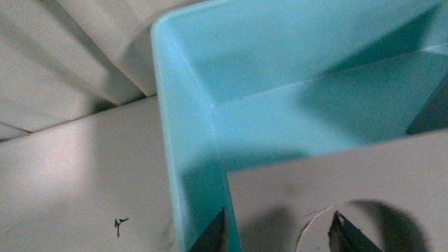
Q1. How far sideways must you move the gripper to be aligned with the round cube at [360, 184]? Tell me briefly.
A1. Probably 4.2 centimeters to the right.

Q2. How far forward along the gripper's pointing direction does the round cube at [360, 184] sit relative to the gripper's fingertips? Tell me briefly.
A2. About 3.1 centimeters.

